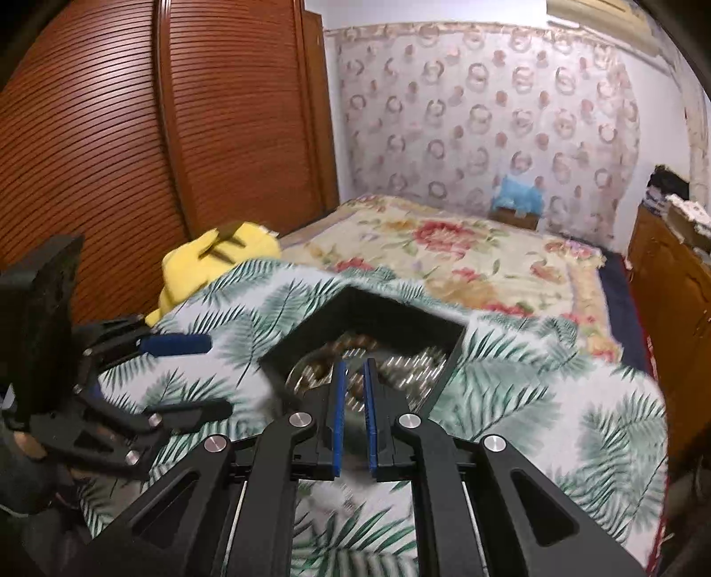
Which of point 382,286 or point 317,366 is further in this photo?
point 382,286

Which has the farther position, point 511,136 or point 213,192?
point 511,136

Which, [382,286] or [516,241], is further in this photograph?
[516,241]

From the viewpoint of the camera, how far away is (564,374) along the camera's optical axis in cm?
21.4

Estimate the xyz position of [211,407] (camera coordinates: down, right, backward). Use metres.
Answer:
(0.062, -0.082, -0.133)

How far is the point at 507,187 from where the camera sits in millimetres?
1602

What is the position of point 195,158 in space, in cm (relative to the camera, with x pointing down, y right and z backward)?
(-48.1, -54.0, -72.6)

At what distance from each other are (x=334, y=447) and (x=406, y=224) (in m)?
1.228

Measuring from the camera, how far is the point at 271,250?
29.79 inches

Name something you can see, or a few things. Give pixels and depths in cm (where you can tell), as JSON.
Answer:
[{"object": "box", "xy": [307, 329], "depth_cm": 24.6}, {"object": "slatted wooden wardrobe", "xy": [133, 133]}, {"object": "bracelets", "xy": [413, 364]}]

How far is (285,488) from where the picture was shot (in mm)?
55

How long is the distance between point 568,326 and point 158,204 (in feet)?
4.046

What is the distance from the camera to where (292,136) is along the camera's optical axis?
42.18 inches

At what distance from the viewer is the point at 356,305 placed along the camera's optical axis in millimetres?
282

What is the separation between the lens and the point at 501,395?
0.215 meters

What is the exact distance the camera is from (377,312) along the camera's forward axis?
27.0cm

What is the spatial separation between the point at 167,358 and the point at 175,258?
40.8 centimetres

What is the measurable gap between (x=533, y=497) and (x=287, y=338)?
0.693 ft
